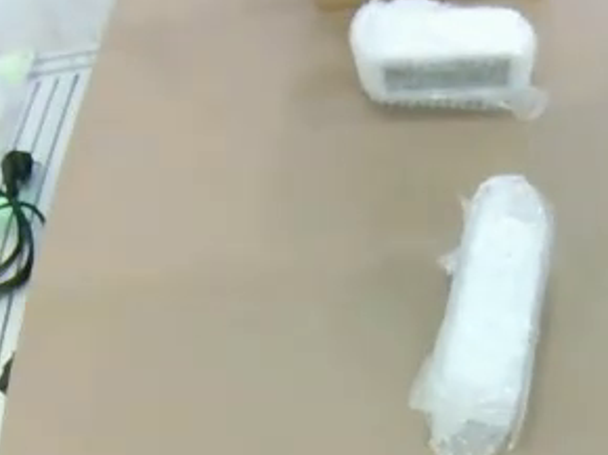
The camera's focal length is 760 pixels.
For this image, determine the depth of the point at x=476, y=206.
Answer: The depth is 51.8 cm.
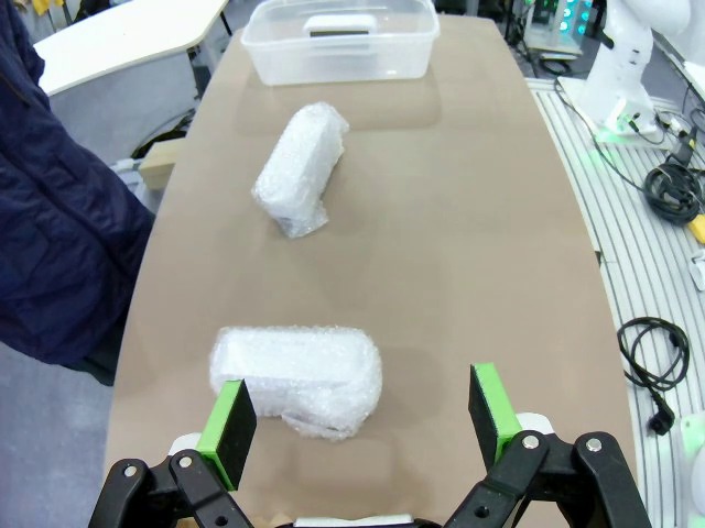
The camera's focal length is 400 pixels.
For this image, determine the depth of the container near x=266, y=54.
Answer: The depth is 57.3 cm.
